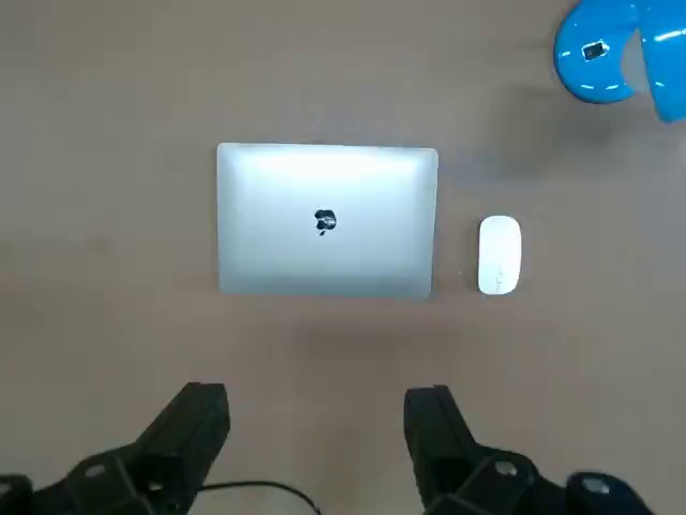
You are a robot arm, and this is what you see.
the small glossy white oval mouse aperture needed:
62 millimetres
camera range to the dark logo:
580 millimetres
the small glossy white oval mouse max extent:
110 millimetres
